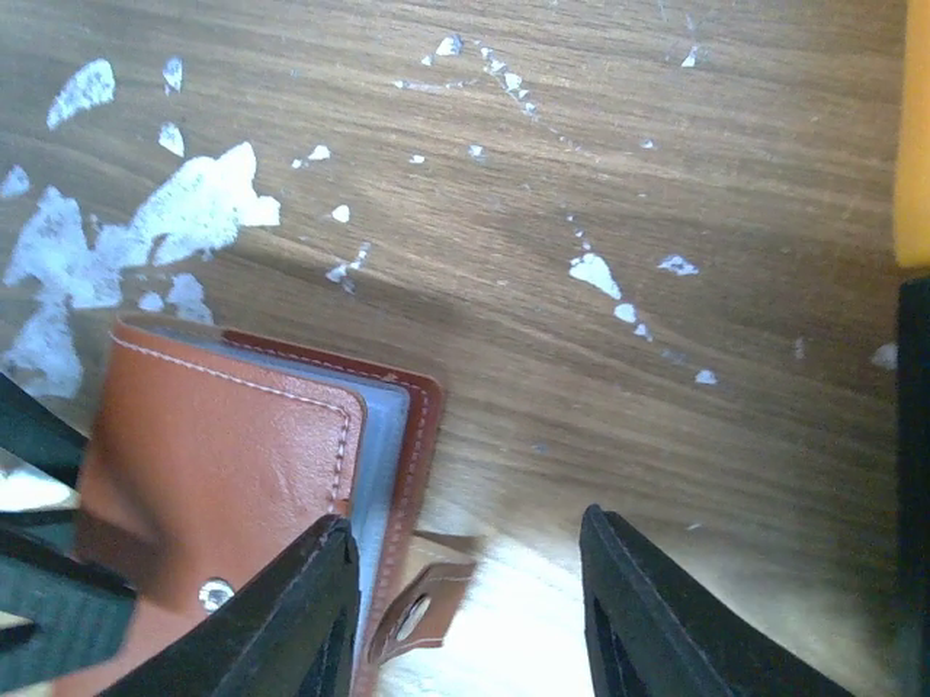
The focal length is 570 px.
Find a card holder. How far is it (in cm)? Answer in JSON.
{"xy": [234, 436], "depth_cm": 11.4}
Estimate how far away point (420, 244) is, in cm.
14.6
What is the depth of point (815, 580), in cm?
12.5
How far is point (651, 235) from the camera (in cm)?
13.4
